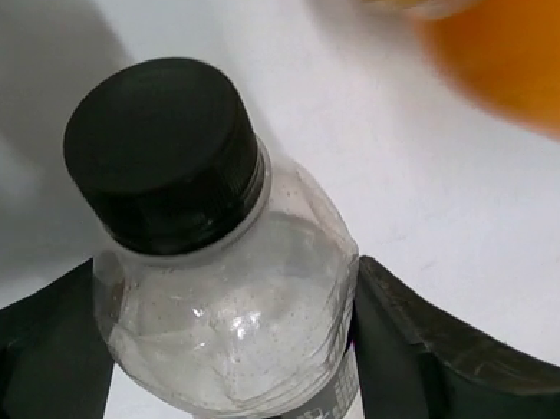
[INFO] greater camera distance (the surface at column 180, row 263, the surface at column 158, row 412): the surface at column 158, row 412
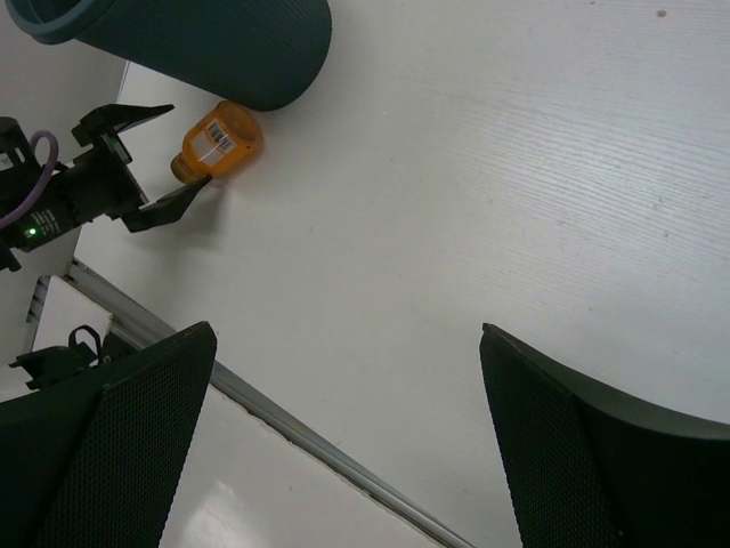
[INFO] greater camera distance (the bin at column 205, row 40, the orange bottle at column 221, row 139): the orange bottle
